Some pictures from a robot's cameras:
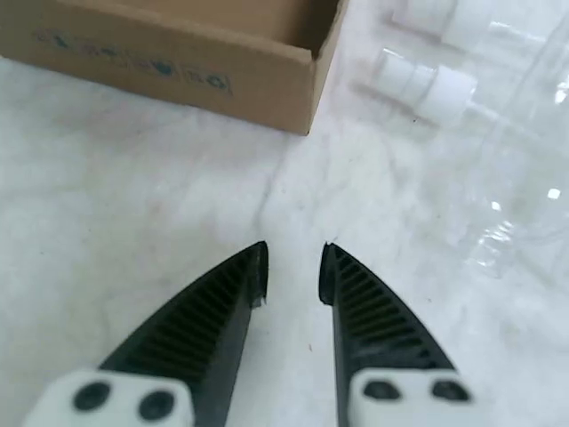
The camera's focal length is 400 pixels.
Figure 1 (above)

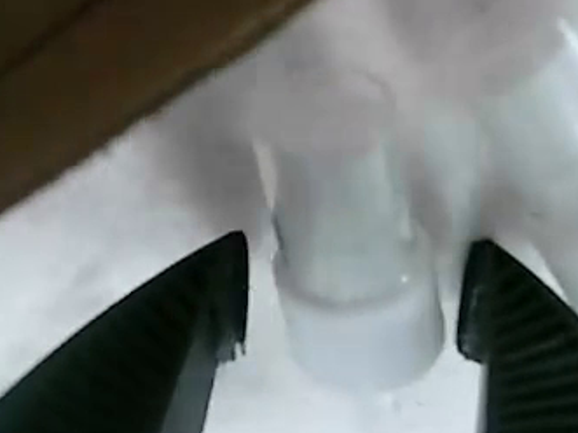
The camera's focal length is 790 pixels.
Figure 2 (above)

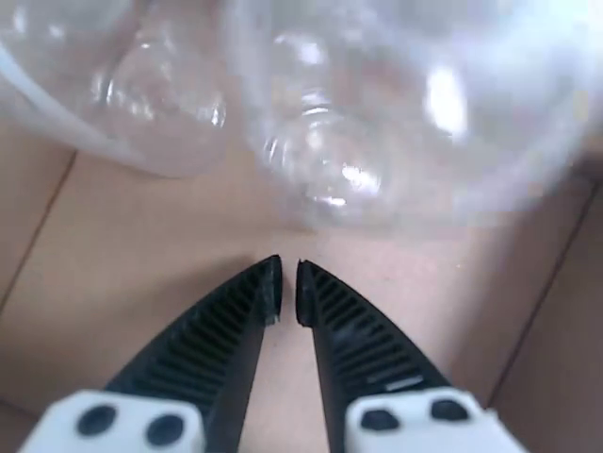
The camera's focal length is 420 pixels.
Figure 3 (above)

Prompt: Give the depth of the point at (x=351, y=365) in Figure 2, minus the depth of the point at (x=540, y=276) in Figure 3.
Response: -29 millimeters.

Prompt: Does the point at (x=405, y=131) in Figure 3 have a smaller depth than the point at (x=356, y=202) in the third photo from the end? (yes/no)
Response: Yes.

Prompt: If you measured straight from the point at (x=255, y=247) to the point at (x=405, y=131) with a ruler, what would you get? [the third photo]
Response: 62 millimeters.

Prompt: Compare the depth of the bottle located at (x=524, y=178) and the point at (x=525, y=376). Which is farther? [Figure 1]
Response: The bottle located at (x=524, y=178).

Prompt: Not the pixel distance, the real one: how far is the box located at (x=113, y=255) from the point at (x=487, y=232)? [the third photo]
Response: 122 millimeters.

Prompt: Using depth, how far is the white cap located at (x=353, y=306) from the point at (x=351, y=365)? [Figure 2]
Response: 10 millimeters.

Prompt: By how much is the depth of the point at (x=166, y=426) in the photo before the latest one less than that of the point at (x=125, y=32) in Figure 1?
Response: 43 millimeters.

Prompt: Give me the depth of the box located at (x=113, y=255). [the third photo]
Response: 136 millimeters.

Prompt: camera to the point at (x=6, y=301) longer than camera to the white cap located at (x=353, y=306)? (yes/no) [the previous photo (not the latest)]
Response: Yes.

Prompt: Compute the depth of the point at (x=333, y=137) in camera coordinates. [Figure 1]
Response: 180 millimeters.

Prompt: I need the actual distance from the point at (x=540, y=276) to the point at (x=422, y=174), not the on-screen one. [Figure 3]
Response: 52 millimeters.

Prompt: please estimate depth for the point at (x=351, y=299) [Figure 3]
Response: 113 millimeters.

